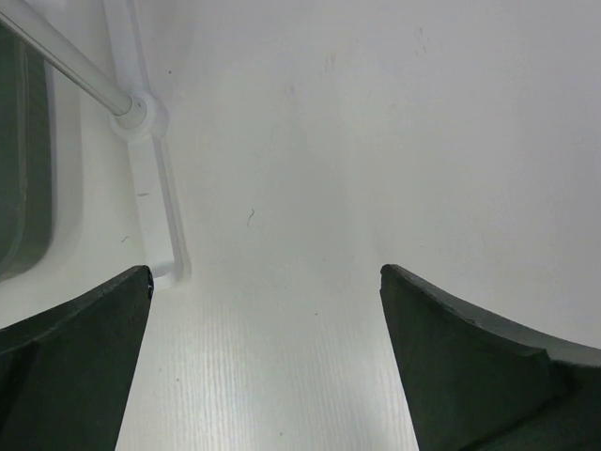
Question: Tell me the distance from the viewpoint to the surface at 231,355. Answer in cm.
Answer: 37.5 centimetres

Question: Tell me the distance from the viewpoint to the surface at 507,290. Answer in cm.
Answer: 36.2 centimetres

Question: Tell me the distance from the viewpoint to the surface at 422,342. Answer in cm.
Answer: 11.3 centimetres

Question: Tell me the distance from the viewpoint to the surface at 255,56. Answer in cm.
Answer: 43.6 centimetres

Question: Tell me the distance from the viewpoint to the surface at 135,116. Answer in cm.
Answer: 39.8 centimetres

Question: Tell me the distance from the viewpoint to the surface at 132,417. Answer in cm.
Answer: 37.3 centimetres

